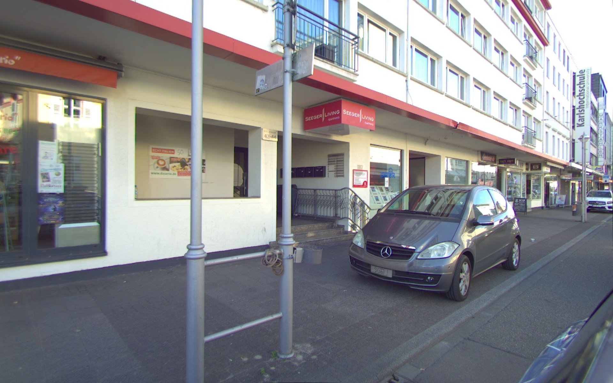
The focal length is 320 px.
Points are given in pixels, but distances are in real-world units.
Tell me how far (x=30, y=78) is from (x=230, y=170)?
15.8 ft

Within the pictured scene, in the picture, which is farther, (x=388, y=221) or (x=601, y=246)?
(x=601, y=246)

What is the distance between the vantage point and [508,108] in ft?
62.8

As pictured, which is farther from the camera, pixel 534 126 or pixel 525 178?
pixel 534 126

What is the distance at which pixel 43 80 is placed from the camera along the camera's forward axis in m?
4.48

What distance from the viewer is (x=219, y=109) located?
248 inches

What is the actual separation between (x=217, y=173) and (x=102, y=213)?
354 cm

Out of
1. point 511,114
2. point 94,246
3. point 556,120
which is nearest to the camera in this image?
point 94,246

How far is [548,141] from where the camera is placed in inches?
1061

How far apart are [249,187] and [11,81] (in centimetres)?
428

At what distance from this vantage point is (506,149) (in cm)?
1618

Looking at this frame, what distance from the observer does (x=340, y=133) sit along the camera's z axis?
870 cm

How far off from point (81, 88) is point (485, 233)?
6.48 meters

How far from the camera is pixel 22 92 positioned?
4354mm

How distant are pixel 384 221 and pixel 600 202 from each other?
27400 millimetres

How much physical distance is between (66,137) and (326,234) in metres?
6.04

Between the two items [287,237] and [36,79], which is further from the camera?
[287,237]

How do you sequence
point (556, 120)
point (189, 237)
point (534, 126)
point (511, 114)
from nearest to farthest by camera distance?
point (189, 237) < point (511, 114) < point (534, 126) < point (556, 120)

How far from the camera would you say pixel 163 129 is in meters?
7.54

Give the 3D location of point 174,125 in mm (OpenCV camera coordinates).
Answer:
(-3119, -1452, 7719)

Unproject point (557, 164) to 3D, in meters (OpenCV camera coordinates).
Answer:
(19.90, -1.74, 24.75)

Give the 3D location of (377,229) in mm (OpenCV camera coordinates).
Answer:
(1185, 625, 5009)

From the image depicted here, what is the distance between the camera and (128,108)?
519cm
